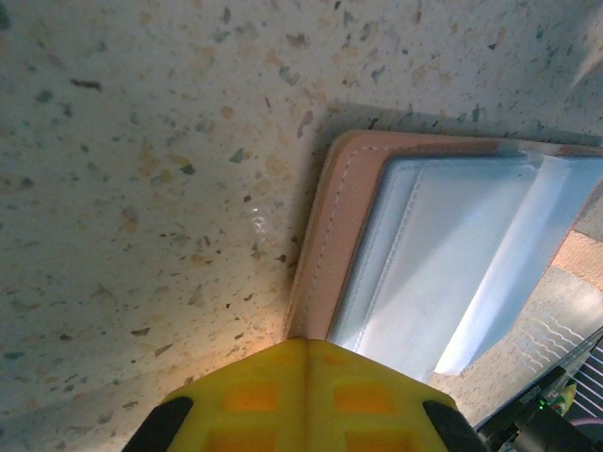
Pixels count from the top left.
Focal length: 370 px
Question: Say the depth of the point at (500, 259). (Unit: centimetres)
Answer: About 12.7 centimetres from the camera.

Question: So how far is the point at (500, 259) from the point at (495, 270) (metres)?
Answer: That's roughly 0.005 metres.

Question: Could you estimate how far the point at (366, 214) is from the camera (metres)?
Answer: 0.079 metres.

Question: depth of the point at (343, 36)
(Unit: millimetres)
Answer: That's 62 millimetres.

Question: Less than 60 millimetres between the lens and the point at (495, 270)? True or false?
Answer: false

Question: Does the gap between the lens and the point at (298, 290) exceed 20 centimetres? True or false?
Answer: false

